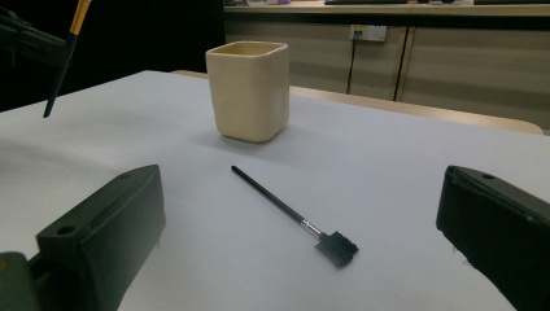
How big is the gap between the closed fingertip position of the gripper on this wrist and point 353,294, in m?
0.115

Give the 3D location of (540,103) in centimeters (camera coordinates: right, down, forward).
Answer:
(112.5, -22.1, 118.0)

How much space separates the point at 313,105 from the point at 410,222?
27.2 cm

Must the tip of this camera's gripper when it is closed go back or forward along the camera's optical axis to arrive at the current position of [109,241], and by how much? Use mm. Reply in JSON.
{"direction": "back", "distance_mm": 55}

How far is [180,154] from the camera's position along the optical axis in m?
0.344

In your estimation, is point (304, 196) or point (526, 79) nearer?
point (304, 196)

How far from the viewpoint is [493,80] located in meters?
1.227

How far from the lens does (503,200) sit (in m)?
0.063

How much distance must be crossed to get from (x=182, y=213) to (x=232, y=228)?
0.053m

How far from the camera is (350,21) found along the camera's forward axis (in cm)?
105.2

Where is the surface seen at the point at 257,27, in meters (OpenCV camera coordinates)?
(-0.096, -0.748, 1.642)

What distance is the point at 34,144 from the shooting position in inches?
15.07

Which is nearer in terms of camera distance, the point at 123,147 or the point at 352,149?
the point at 352,149

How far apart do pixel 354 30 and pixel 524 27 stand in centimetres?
69.2

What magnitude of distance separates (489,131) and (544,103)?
1193 millimetres

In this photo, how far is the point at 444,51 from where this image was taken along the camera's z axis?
4.168 ft

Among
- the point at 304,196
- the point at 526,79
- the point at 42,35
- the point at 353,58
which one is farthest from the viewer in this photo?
the point at 353,58

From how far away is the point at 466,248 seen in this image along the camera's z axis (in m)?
0.075

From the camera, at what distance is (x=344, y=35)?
4.702ft

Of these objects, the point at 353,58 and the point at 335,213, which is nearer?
the point at 335,213

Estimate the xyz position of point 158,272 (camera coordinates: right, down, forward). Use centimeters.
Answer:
(-8.3, 8.5, 20.2)

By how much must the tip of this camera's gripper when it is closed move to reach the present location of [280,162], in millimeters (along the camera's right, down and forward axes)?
(-1, 0, 208)

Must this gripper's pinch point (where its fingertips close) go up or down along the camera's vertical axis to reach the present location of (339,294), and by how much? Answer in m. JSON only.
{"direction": "down", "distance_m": 0.082}

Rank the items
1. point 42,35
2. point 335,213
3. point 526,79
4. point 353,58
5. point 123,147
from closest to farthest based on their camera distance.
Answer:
point 335,213, point 42,35, point 123,147, point 526,79, point 353,58

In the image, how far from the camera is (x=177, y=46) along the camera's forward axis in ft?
4.236

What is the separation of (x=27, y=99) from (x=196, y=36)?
723 mm

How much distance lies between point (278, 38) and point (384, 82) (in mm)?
643
